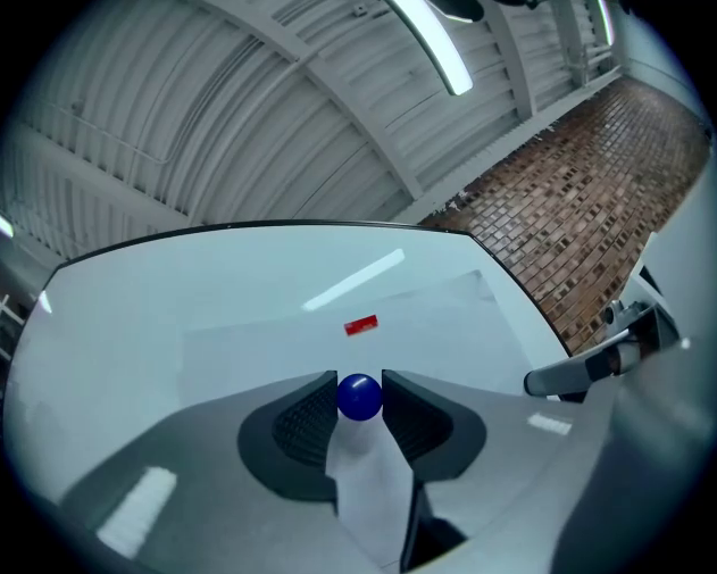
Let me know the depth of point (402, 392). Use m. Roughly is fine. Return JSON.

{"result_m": 0.07}

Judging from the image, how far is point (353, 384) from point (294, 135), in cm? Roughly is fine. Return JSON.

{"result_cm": 146}

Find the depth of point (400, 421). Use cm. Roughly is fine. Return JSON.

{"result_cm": 8}

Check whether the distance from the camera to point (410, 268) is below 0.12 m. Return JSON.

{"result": false}

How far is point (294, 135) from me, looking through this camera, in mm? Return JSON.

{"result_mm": 927}

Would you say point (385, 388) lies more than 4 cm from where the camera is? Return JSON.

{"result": true}

